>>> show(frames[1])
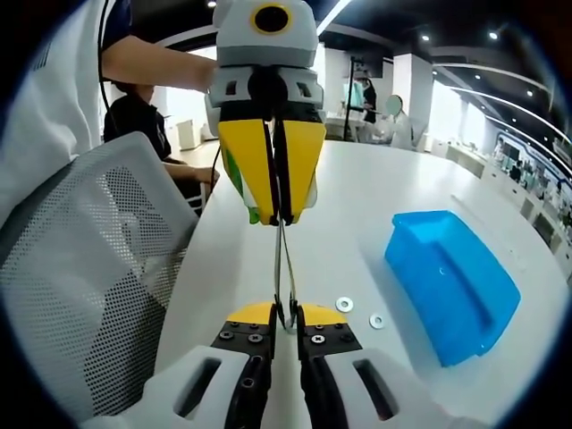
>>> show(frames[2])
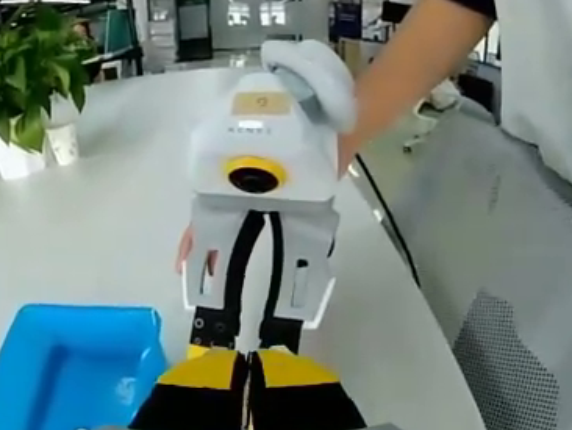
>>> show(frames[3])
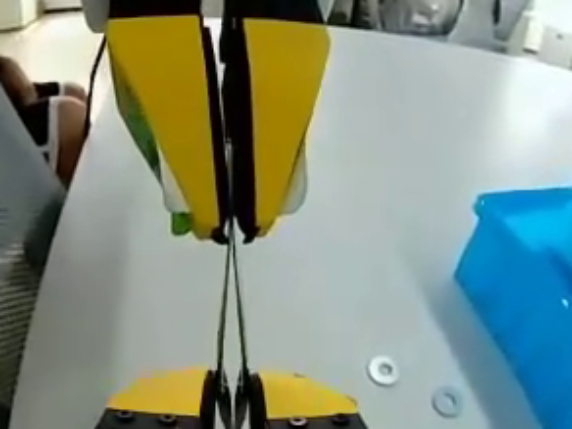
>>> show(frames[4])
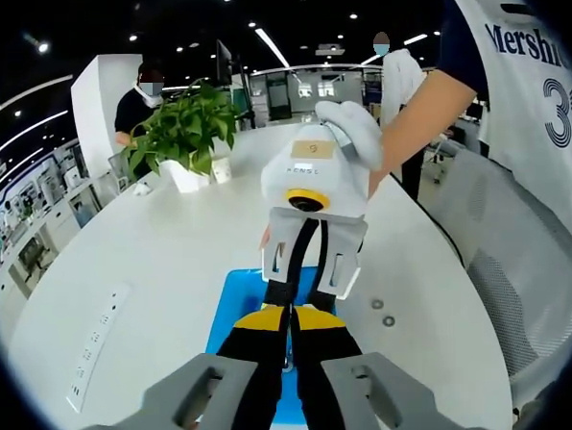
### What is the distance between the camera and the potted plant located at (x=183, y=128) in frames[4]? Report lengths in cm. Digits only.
43.4

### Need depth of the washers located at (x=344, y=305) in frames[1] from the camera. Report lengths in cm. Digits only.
15.1

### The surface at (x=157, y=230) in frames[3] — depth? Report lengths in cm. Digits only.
23.2

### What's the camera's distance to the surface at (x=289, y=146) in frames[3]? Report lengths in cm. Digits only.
8.6

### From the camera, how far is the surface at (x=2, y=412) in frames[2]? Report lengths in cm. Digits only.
12.9

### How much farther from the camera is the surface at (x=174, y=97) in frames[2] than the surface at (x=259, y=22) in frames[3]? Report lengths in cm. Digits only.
90.8

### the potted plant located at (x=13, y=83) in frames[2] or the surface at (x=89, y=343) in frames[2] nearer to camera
surface at (x=89, y=343) in frames[2]

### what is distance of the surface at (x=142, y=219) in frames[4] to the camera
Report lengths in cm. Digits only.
49.6

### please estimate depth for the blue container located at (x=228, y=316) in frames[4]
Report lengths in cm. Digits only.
19.7

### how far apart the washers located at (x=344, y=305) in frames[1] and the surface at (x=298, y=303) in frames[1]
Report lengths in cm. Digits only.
4.1

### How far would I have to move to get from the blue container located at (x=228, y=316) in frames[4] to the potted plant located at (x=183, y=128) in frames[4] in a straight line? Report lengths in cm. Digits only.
45.1

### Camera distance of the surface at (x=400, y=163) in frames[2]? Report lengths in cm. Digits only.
241.5

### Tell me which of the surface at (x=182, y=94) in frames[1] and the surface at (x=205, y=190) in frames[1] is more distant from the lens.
surface at (x=182, y=94) in frames[1]

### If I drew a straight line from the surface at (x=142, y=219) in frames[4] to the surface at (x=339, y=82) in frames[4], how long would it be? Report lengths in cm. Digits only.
600.7

